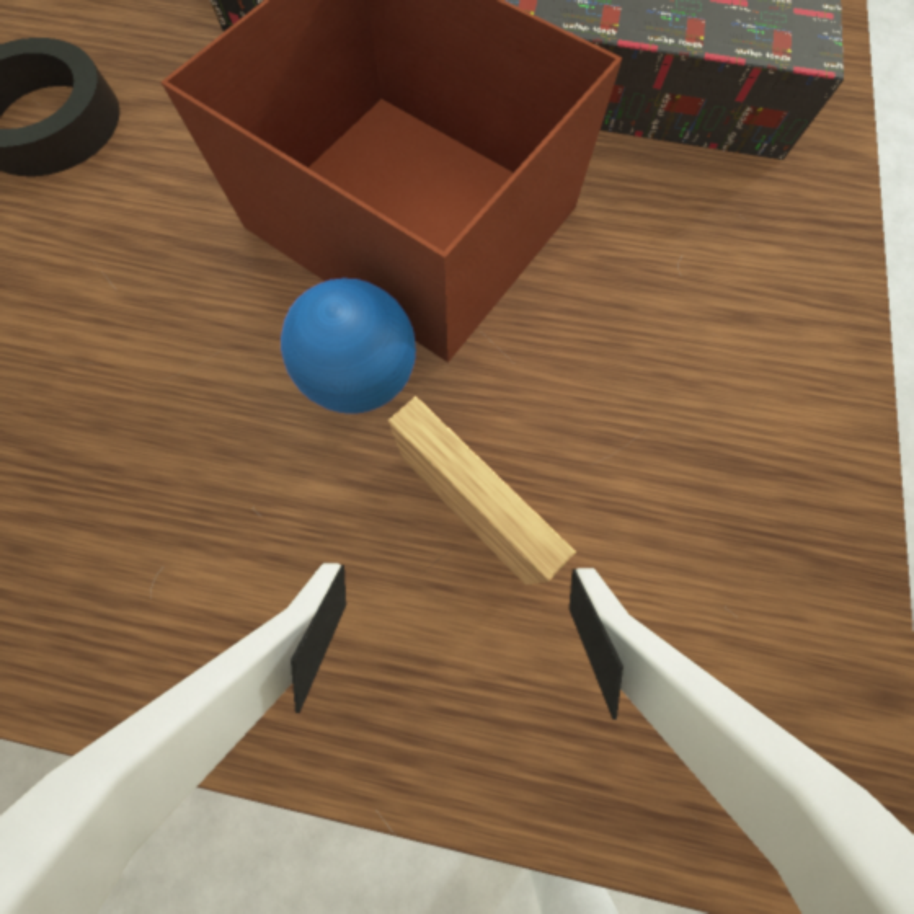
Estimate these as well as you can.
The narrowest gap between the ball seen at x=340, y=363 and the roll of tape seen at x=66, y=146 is 25 cm.
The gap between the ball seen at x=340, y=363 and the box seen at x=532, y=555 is 2 cm.
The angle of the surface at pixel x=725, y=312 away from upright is 90°.
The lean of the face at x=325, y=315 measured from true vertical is 82°.
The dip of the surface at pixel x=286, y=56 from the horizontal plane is 90°.
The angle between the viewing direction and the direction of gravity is 17°.
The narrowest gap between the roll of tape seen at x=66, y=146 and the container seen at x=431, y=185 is 14 cm.
